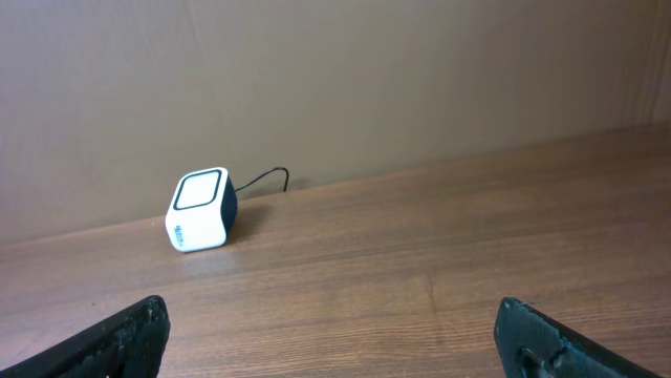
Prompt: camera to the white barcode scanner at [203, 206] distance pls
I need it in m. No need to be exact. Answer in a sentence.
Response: Seen from the camera, the white barcode scanner at [203, 206] lies at a depth of 0.51 meters.

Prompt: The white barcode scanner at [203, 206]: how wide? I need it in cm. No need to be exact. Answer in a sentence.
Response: The true width of the white barcode scanner at [203, 206] is 11 centimeters.

